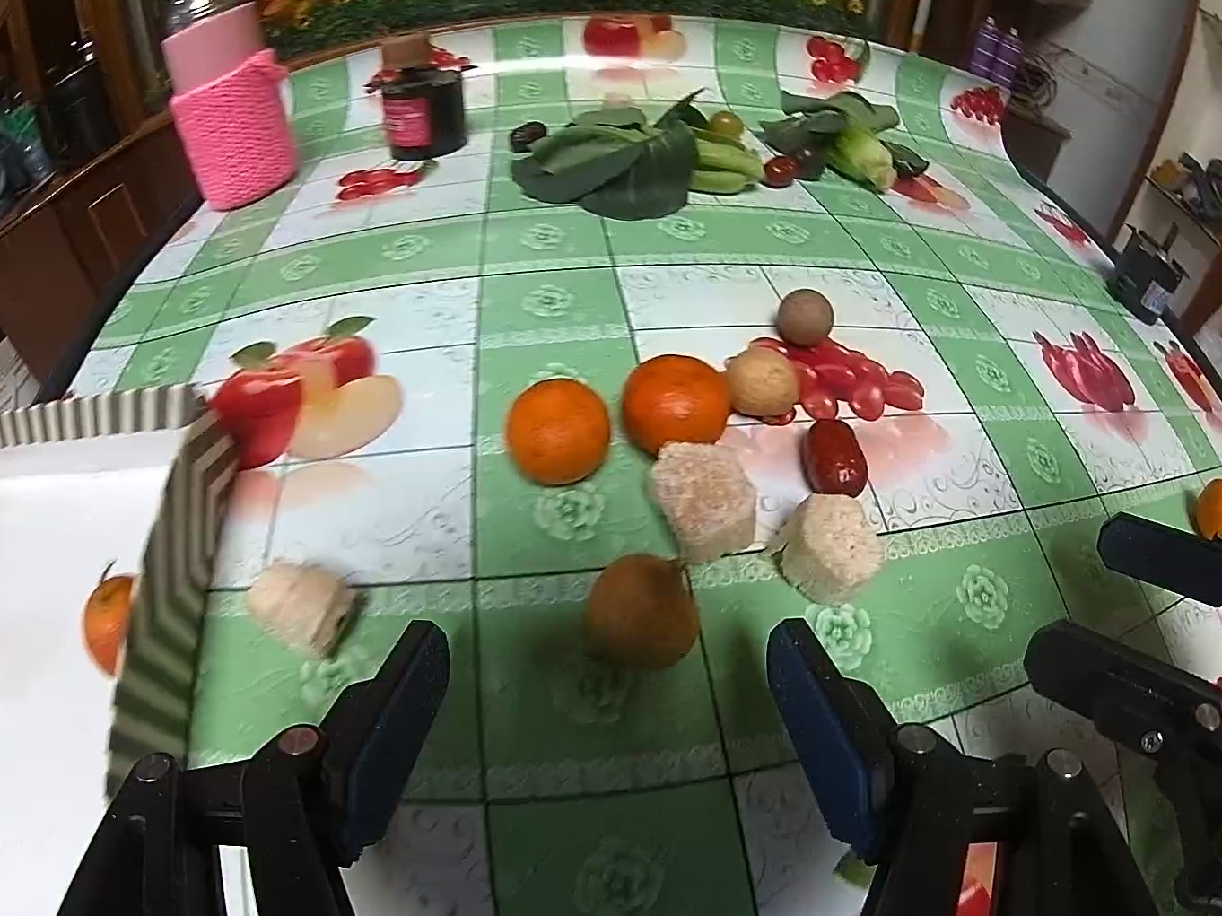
The red date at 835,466 should sit in the middle of the final image. Trimming is not allowed, only adding canvas: which side, right or left?

Right

Stitching this image onto the left end of a panorama, would the red date sit nearer the stitch line than the far edge?

Yes

Scanning the photo bottom row first and moving up, which gets encountered earlier, the brown fuzzy fruit at 641,613 or the red date?

The brown fuzzy fruit

